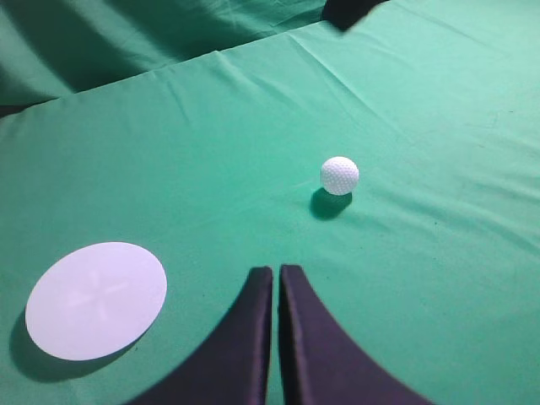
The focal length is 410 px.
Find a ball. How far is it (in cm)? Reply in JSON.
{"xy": [340, 175], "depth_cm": 35.2}
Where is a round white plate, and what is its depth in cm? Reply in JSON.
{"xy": [99, 297], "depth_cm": 31.4}
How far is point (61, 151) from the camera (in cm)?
43.8
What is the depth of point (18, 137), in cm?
45.7
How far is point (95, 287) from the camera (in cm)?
32.0
